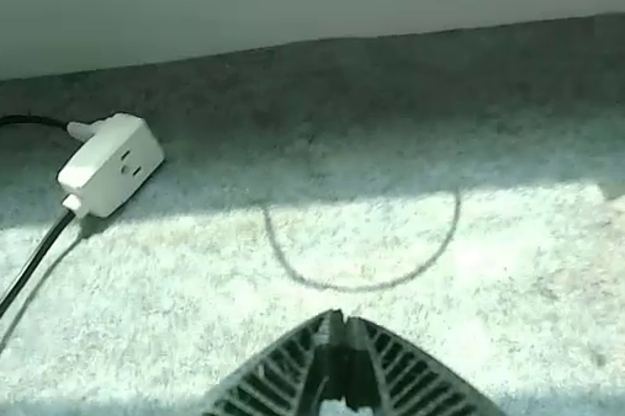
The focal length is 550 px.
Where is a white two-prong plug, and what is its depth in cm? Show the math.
Location: (121, 154)
Edge pixels: (65, 206), (146, 125)
Span in the image = √((146 − 65)² + (206 − 125)²) = 115 px
Real span ≈ 5.6 cm
Distance = focal length × real span ÷ span in the image = 550 × 5.6 ÷ 115 = 26.8 cm
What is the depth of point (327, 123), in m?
0.32
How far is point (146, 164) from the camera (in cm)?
30.1
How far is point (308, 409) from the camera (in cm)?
10.1
